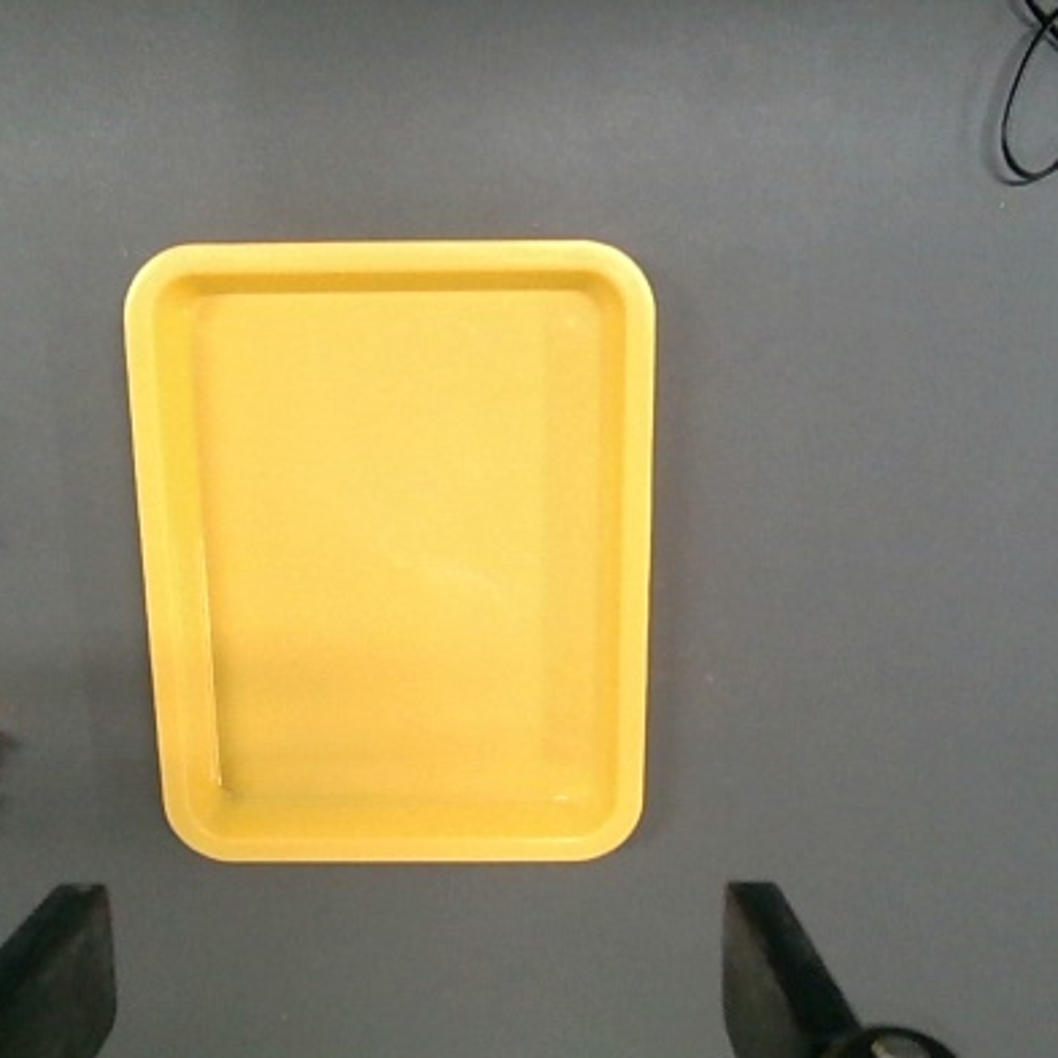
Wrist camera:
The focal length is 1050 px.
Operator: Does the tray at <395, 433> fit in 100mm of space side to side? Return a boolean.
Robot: false
